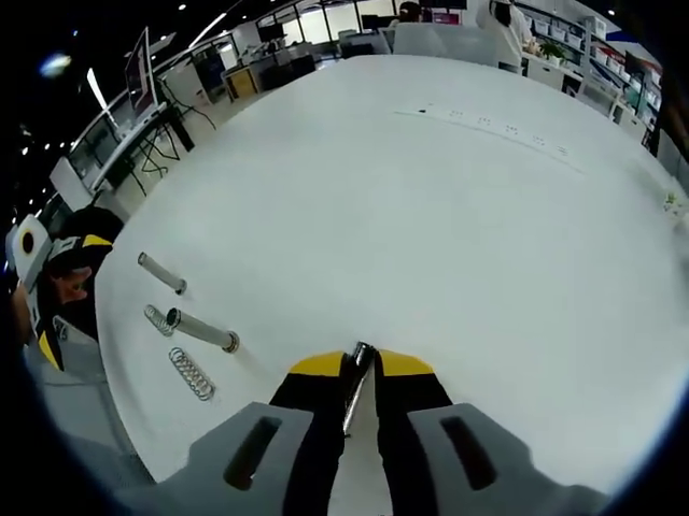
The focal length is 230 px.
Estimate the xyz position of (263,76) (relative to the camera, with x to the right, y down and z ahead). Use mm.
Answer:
(-1807, -3578, 3237)

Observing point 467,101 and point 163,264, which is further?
point 467,101

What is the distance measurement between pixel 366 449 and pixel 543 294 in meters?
0.153

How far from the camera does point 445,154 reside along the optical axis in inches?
8.49

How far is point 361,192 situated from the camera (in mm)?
201

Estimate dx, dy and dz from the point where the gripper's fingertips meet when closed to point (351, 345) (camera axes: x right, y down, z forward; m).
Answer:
(-0.005, -0.007, 0.005)

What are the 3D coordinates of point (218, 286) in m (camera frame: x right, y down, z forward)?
(-0.119, 0.027, 0.174)

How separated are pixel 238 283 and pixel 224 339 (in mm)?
56

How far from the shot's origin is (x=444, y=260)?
5.90 inches

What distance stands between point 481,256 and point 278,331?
15.2cm

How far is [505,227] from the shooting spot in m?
0.154

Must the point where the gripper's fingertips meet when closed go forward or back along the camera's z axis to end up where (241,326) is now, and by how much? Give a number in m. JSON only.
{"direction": "forward", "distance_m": 0.024}

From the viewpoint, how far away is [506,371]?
0.101 meters

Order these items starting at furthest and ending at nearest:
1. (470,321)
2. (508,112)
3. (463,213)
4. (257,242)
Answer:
(508,112), (257,242), (463,213), (470,321)

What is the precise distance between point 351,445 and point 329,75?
0.780 m

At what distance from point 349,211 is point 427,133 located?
159 millimetres

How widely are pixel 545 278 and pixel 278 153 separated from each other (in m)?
0.330

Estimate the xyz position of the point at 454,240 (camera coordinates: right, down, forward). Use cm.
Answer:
(7.5, -1.2, 15.7)

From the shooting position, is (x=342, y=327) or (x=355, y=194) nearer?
(x=342, y=327)

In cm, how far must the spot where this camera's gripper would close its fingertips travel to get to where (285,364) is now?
4.8

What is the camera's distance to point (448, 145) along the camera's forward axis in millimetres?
224

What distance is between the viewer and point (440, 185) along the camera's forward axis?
0.190 meters

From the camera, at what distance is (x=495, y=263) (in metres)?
0.140

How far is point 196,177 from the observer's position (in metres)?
0.312

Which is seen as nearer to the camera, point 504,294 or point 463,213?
point 504,294

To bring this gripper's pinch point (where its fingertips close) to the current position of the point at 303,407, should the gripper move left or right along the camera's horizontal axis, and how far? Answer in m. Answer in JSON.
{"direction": "left", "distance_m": 0.020}

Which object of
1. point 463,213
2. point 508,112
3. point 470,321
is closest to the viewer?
point 470,321
